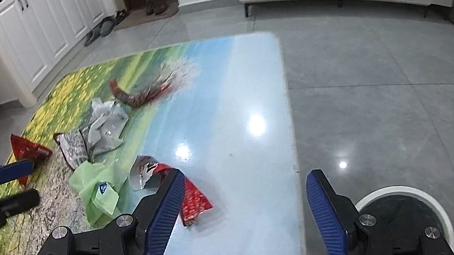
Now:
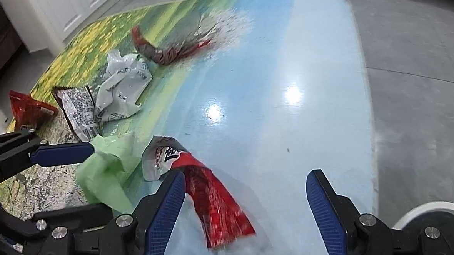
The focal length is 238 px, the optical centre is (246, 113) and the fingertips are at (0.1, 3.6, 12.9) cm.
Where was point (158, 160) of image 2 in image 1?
[142, 173]
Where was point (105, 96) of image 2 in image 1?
[94, 134]
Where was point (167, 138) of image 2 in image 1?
[147, 157]
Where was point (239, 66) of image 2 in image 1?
[193, 102]
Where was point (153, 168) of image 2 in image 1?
[139, 179]
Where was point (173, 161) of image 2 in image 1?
[153, 170]
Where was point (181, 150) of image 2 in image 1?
[158, 163]
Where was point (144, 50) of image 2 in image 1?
[121, 96]
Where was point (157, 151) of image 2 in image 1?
[140, 167]
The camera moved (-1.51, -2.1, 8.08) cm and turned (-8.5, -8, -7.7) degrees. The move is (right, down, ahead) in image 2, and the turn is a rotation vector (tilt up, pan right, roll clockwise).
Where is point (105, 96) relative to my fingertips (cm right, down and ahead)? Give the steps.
In image 1: (94, 134)
Lens distortion: too large to triangulate
Depth by eye ~ 22.0 cm
Right of the camera ~ -15.0 cm
Down from the camera ~ -1.9 cm
Offset = (right, down, depth) - fingertips = (-15.0, -1.9, 22.0) - (0.1, 3.6, 12.9) = (-15.1, -5.5, 9.1) cm
Would closing now pinch that exact spot? no
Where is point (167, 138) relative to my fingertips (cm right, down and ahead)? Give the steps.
In image 1: (147, 157)
Lens distortion: too large to triangulate
Depth by eye ~ 17.8 cm
Right of the camera ~ -6.2 cm
Down from the camera ~ 1.9 cm
Offset = (right, down, depth) - fingertips = (-6.2, 1.9, 17.8) - (0.1, 3.6, 12.9) = (-6.3, -1.7, 4.9) cm
Would closing now pinch that exact spot? no
